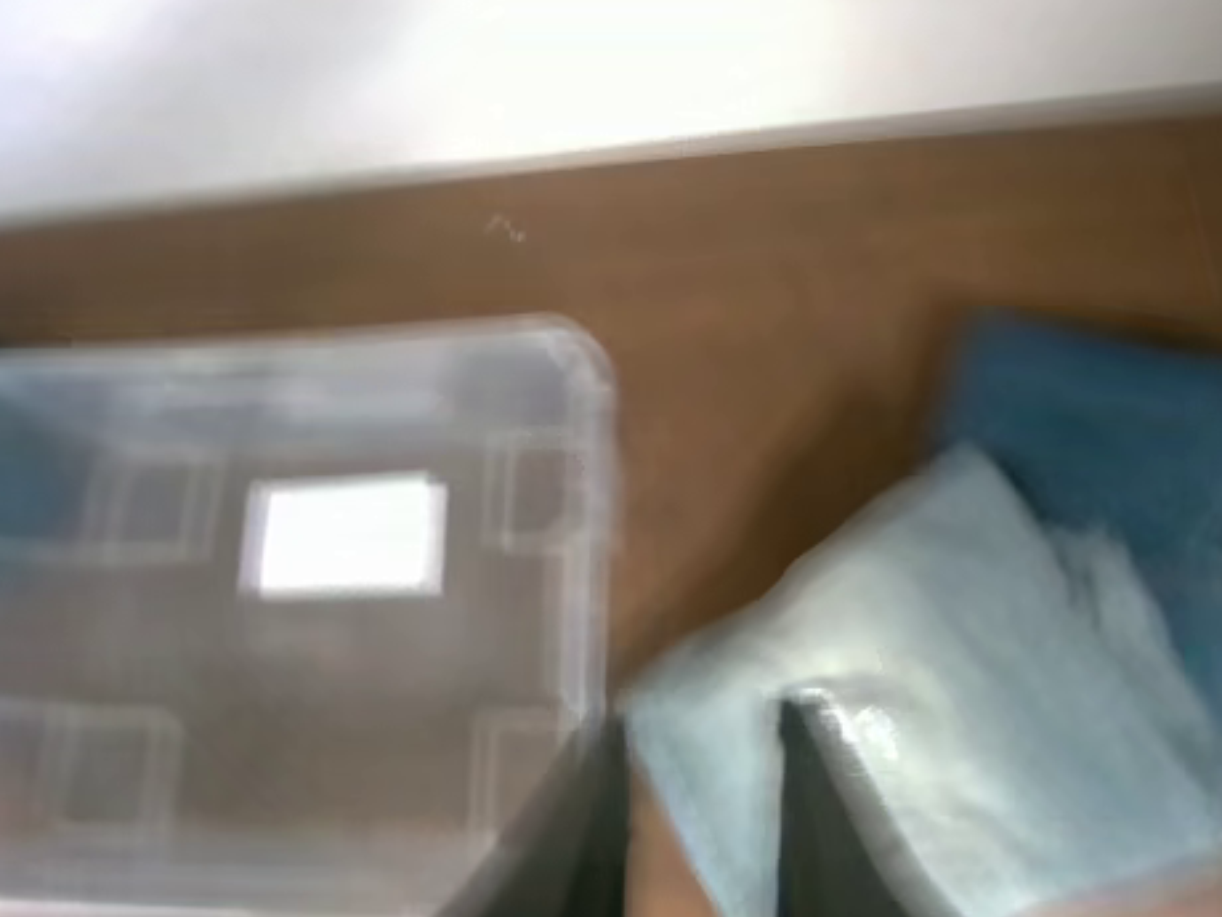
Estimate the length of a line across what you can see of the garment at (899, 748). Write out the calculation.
Real span ≈ 25.9 cm
Edges: (689, 854), (1157, 620)
Span in pixels = sqrt((1157 - 689)^2 + (854 - 620)^2) = 523 px
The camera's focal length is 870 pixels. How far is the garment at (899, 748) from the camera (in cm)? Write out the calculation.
Depth = focal length * real span / span in pixels = 870 * 25.9 / 523 = 43.1 cm
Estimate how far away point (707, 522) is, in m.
0.534
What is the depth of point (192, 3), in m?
0.494
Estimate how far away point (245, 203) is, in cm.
66.2
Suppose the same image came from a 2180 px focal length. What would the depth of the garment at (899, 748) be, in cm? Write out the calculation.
Depth = focal length * real span / span in pixels = 2180 * 25.9 / 523 = 108.0 cm
